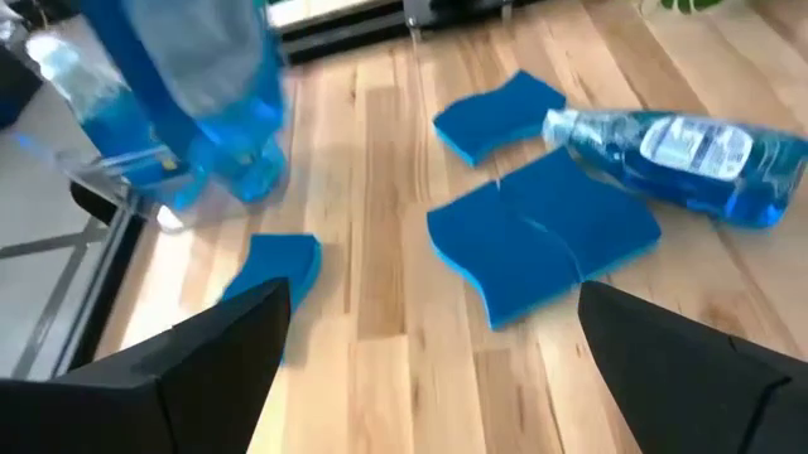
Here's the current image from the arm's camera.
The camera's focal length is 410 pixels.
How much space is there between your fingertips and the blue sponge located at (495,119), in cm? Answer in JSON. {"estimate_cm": 29.4}
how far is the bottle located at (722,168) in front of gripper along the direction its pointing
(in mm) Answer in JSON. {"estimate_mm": 161}
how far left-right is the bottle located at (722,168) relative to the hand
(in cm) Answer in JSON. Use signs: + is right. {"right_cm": 19.1}
